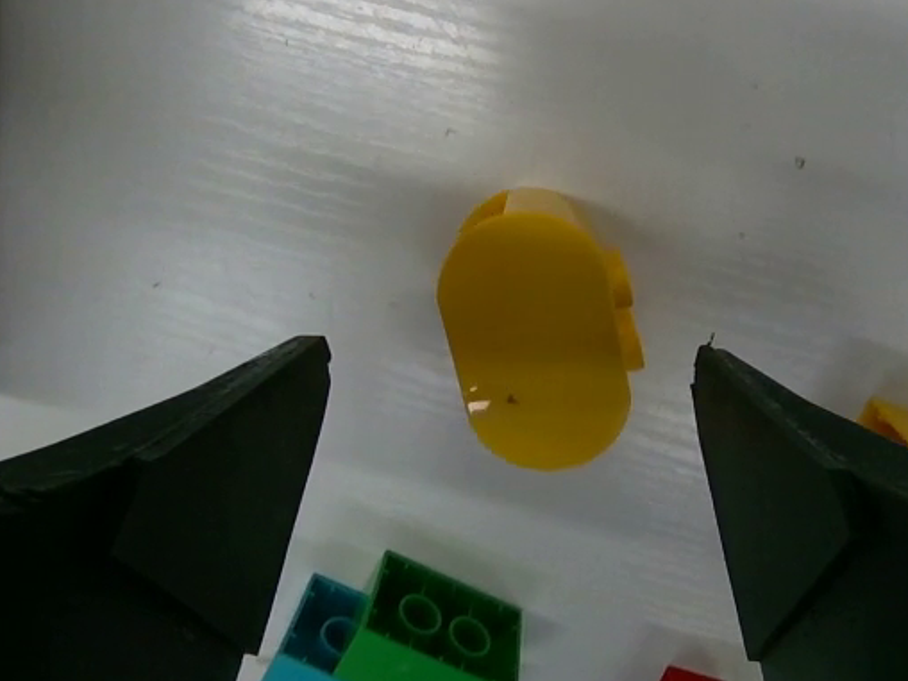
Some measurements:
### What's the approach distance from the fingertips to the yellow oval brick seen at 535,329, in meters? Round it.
0.01 meters.

